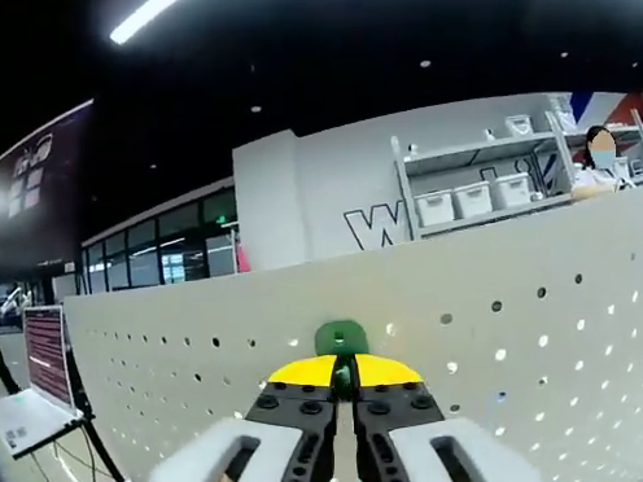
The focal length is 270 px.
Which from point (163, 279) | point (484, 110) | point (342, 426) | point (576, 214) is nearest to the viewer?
point (576, 214)

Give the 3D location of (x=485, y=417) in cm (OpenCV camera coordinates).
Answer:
(8.4, 9.6, 10.4)

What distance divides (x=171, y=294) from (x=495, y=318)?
18.8 cm

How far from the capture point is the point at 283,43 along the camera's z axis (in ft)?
5.40

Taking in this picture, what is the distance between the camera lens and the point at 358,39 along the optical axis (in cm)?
167.9

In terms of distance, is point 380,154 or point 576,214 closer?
point 576,214

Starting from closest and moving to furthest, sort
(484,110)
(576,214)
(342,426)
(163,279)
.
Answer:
(576,214) → (342,426) → (484,110) → (163,279)

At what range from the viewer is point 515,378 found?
0.10 metres

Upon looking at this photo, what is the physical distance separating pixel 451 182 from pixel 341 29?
169.2 cm

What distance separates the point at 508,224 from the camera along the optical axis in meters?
0.11

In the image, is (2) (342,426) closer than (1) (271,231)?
Yes

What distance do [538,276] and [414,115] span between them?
9.346 ft

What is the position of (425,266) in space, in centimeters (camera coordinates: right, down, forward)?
(4.7, 1.2, 11.8)

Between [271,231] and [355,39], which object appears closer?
[355,39]

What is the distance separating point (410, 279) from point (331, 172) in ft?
8.87

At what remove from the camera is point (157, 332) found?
0.17 metres

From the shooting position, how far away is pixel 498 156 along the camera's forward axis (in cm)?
207.6

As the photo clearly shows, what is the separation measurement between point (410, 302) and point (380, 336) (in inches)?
0.84

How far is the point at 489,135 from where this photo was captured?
5.901ft

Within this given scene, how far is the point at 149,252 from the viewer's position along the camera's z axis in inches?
153.12

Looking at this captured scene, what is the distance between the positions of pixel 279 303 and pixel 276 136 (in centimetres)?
288.6

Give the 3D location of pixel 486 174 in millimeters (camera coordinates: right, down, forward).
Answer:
(1617, -644, 2288)

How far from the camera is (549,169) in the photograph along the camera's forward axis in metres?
2.01
